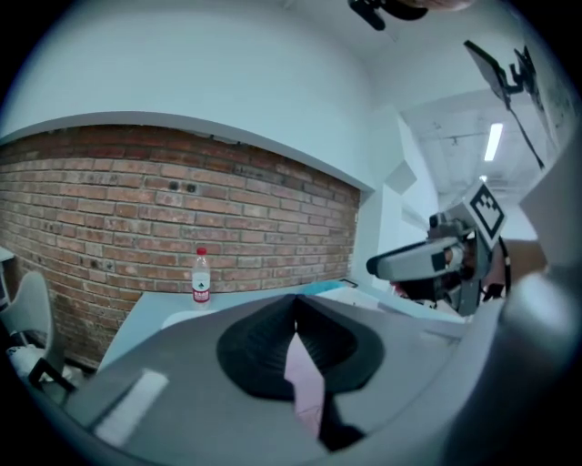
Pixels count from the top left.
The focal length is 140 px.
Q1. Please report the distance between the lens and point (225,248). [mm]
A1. 552 millimetres

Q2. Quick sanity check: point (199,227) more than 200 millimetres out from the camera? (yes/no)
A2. yes

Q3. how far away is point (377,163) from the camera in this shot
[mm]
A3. 863 millimetres

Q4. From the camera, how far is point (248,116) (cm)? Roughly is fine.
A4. 42 centimetres

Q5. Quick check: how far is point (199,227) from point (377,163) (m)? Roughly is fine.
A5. 1.17 metres

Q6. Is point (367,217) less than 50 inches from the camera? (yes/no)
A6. yes

